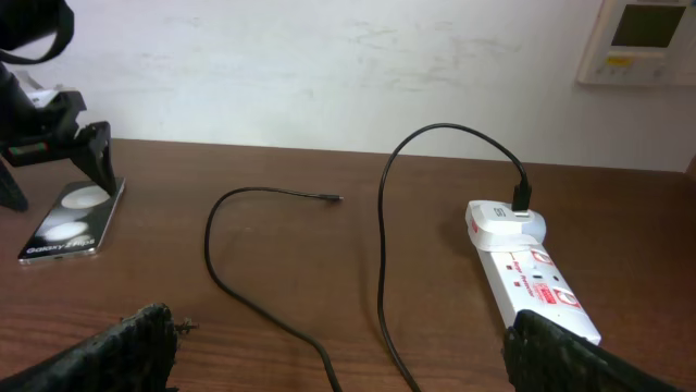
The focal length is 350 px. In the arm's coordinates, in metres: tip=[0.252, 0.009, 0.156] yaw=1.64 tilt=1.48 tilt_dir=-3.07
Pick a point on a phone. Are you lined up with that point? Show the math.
Phone: at (69, 234)
Where the gripper would land, going straight down: below the picture
Offset right in the picture ≈ -0.302 m
Offset up in the picture ≈ 0.243 m
Picture right, in the arm's axes = (cos(yaw), sin(yaw)) = (cos(1.64), sin(1.64)) = (-0.069, 0.998)
Picture up, in the arm's axes = (-sin(yaw), cos(yaw)) = (-0.998, -0.069)
Move = offset right * picture right + offset up * picture up = -0.302 * (-0.069, 0.998) + 0.243 * (-0.998, -0.069) = (-0.222, -0.318) m
Goal = tip + move = (0.252, 0.009) + (-0.222, -0.318) = (0.030, -0.309) m
Distance to move = sqrt((-0.222)^2 + (-0.318)^2) = 0.388 m
Lined up (within 0.02 m)? 0.388 >= 0.02, so no
